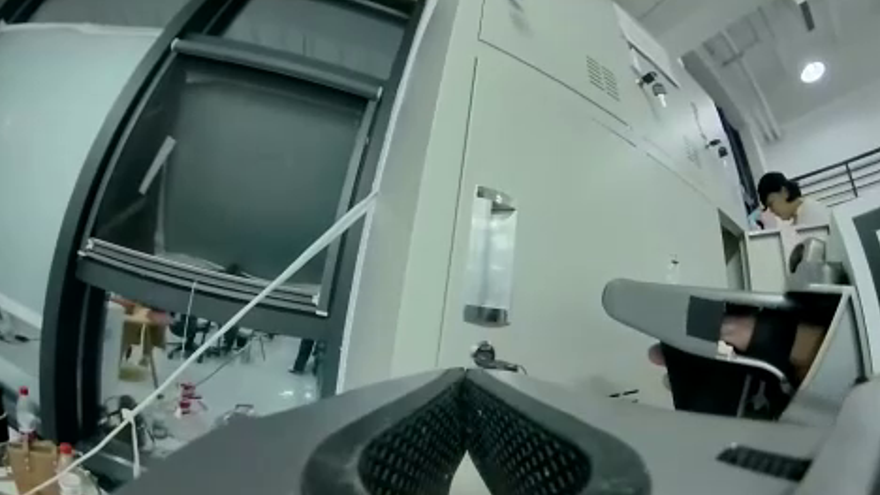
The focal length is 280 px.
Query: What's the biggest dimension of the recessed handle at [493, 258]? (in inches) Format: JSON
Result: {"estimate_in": 4.1}
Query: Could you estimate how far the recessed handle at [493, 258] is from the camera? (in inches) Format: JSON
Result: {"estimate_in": 8.6}
